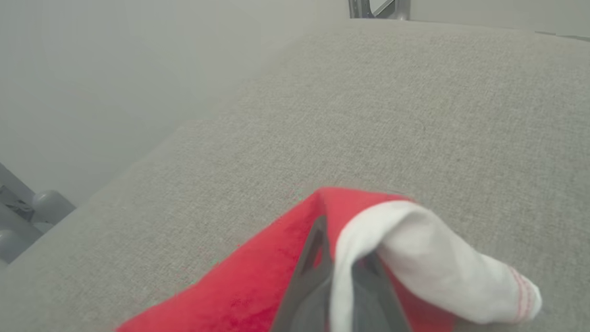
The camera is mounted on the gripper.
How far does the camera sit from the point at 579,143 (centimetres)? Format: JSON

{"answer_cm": 19.8}

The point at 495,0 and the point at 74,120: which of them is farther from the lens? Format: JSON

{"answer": "point at 495,0"}

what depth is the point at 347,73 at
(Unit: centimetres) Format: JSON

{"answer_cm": 34.1}

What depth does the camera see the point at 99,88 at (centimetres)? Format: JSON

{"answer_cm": 53.9}

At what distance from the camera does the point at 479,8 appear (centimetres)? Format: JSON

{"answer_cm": 80.3}

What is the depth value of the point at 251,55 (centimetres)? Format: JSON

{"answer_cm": 75.9}

